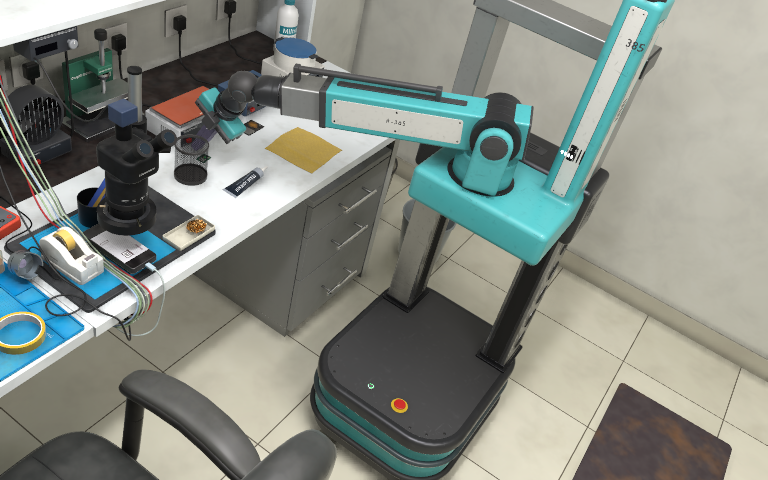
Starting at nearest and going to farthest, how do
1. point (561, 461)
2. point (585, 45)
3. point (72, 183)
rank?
point (585, 45), point (72, 183), point (561, 461)

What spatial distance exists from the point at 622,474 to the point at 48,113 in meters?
1.970

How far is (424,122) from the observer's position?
5.208 ft

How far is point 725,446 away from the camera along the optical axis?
8.170ft

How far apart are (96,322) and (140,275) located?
14.4 cm

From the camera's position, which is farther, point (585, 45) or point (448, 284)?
point (448, 284)

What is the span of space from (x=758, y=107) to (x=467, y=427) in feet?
4.684

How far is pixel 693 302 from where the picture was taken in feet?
9.238

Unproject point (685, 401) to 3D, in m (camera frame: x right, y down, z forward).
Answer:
(1.094, 0.586, 2.620)

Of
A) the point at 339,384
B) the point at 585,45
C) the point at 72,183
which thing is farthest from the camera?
the point at 339,384

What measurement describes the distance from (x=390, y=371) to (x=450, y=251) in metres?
0.998

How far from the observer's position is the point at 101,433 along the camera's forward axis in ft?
6.743

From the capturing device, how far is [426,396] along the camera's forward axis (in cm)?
204.9

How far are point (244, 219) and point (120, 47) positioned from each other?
0.665 meters

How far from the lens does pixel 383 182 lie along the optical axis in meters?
2.478

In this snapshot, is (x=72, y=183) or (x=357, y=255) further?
(x=357, y=255)

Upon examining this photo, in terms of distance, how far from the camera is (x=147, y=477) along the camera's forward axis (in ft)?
4.838

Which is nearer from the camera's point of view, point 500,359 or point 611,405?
point 500,359

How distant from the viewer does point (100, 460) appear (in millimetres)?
1477

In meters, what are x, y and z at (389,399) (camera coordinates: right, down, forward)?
(0.015, 0.445, 2.015)

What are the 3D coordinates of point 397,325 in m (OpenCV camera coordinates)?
(0.042, 0.265, 2.237)

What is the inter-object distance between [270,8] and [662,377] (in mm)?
1933

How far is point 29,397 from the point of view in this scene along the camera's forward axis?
6.872 feet
